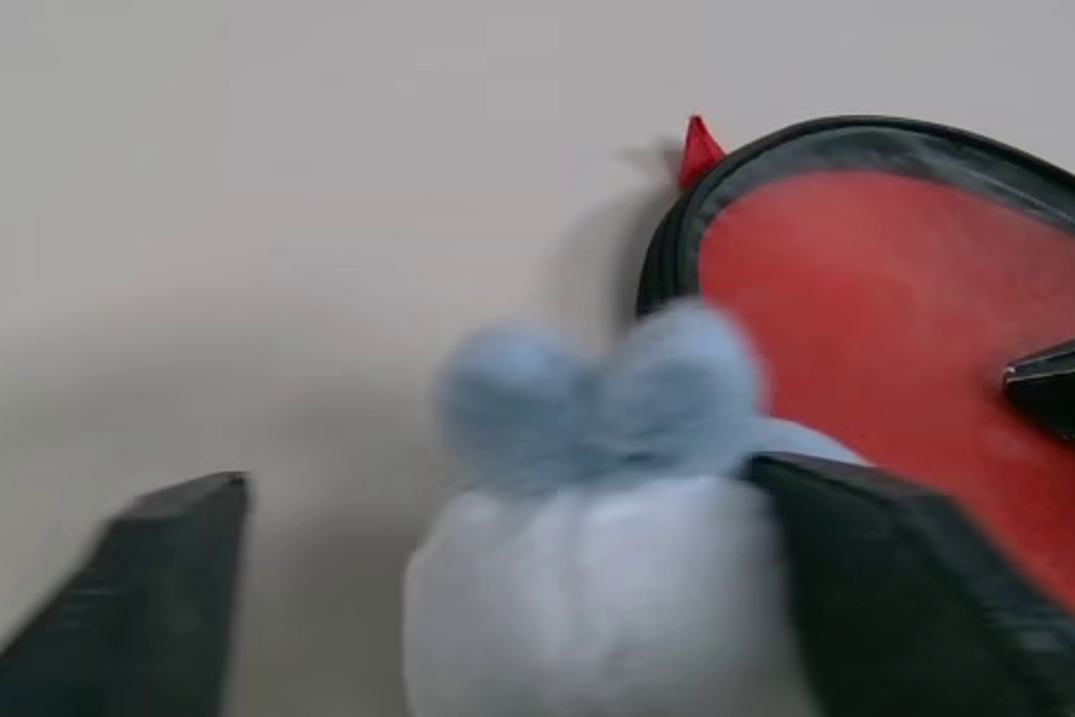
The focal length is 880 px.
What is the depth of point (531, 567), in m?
0.093
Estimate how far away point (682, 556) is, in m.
0.092
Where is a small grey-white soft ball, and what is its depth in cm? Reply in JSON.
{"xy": [613, 634], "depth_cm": 8.9}
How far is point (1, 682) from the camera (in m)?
0.064
